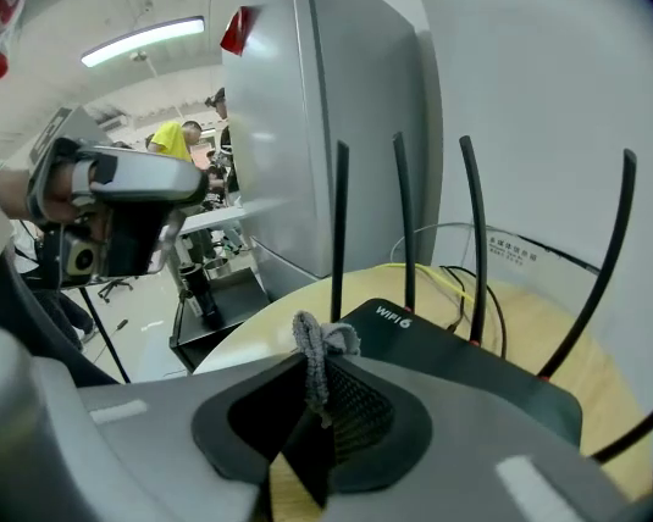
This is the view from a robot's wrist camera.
Work out how far the grey cloth at (316,337) is from the spot at pixel (253,243). Give it in cm. Leave out the unit. Answer: 70.5
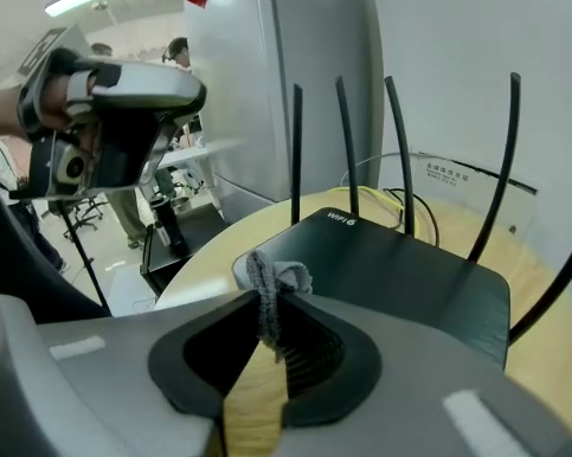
Work out how far the spot at pixel (278,257) is from the small grey cloth at (275,280). Give it in cm. Leave out the unit. Answer: 7.0
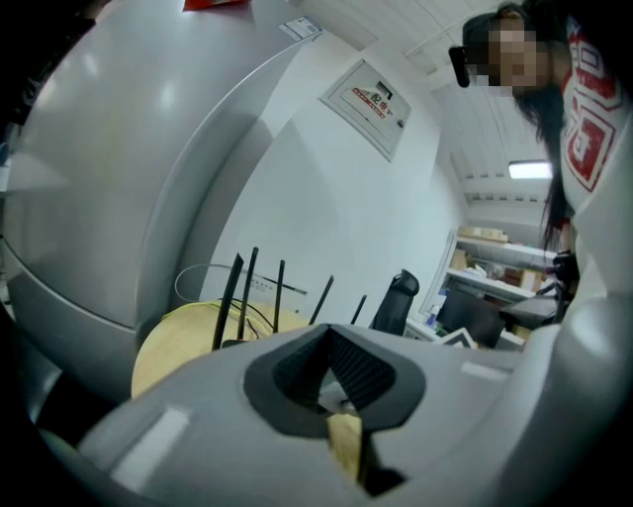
Work out how far the spot at pixel (293,229) is from the antennas at (228,296). Give it in cm. Leave out the unit. Answer: 40.3
